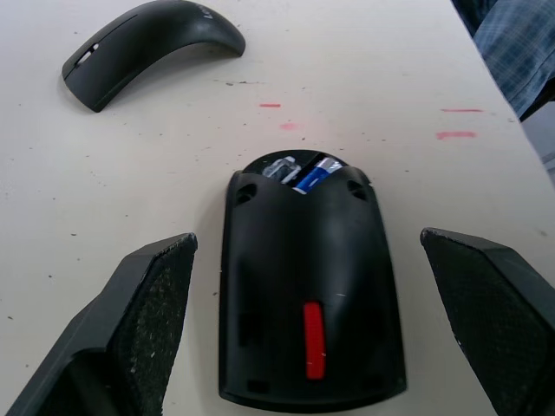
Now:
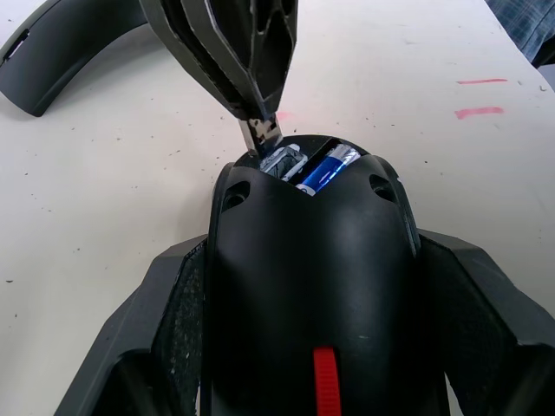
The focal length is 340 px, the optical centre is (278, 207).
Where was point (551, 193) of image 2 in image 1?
[504, 202]
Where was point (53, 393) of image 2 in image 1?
hidden
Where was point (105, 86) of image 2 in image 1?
[151, 92]
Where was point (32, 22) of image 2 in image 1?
[100, 39]
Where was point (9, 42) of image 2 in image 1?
[79, 53]
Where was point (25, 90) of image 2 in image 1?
[89, 91]
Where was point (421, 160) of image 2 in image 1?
[402, 169]
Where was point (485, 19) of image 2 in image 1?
[472, 59]
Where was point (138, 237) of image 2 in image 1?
[173, 209]
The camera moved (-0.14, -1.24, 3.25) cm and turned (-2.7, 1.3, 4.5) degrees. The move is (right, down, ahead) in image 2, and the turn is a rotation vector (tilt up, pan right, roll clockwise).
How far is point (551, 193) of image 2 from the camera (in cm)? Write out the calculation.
In image 1: (504, 202)
Lens distortion: small
Without the rotation = (504, 202) rotated by (2.7, -1.3, -4.5) degrees = (492, 169)
Disparity in x = 492 − 551 = -59 px
Pixels from centre = 492 − 278 = 214 px
Depth = (focal length × move right − pixels from centre × move ahead) / disparity = (340 × (-0.14) − 214 × 3.25) / (-59) = (-47.6 − 695.5) / (-59) = -743.1 / (-59) = 12.6 cm
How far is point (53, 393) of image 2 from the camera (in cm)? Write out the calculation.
In image 1: hidden, so can't triangulate
Depth ≈ 9.2 cm
